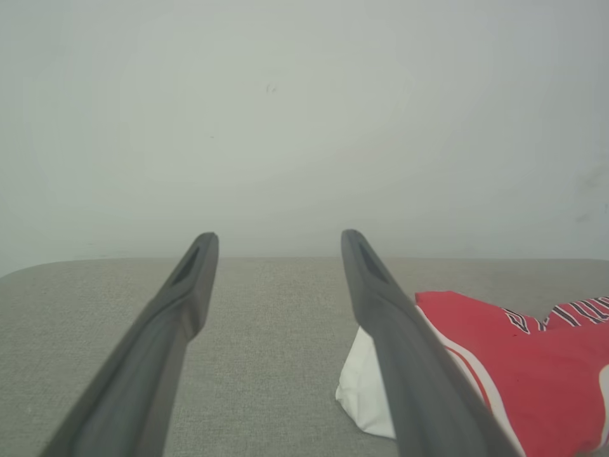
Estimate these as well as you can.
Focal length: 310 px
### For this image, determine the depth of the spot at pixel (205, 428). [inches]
The depth is 9.0 inches.

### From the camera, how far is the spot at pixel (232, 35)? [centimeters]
That's 51.4 centimeters.

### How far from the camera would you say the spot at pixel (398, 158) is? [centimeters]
The spot at pixel (398, 158) sits about 62.7 centimeters away.

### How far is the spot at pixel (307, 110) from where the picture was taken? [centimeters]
Its depth is about 57.4 centimeters.

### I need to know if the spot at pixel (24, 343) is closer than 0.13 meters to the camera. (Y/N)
N

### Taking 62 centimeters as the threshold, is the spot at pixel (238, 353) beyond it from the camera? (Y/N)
N

